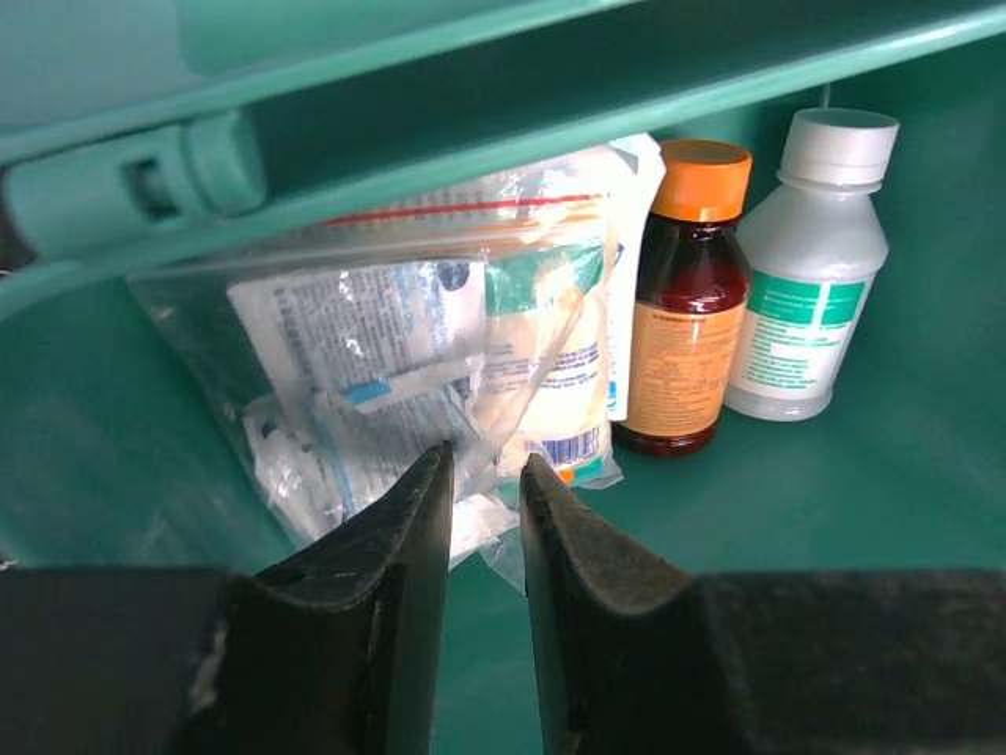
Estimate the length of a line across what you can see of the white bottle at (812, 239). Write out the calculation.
Physical size ≈ 10.2 cm
Edges: (797, 419), (824, 109)
Apparent size = √((824 - 797)² + (419 - 109)²) = 311 px
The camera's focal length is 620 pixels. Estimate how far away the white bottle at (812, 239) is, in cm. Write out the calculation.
Depth = focal length · physical size / apparent size = 620 · 10.2 / 311 = 20.3 cm
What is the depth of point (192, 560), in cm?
12.2
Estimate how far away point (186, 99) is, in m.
0.06
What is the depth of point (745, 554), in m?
0.19
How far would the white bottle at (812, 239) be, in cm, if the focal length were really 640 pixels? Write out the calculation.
Depth = focal length · physical size / apparent size = 640 · 10.2 / 311 = 21.0 cm
